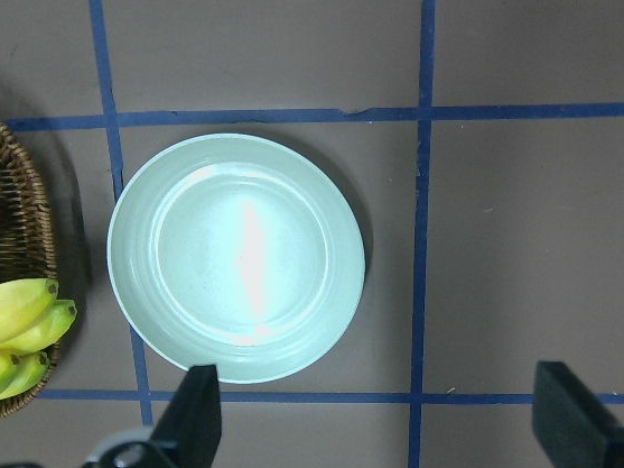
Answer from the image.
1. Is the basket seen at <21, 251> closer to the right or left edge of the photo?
Left.
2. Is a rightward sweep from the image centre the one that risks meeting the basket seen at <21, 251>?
No.
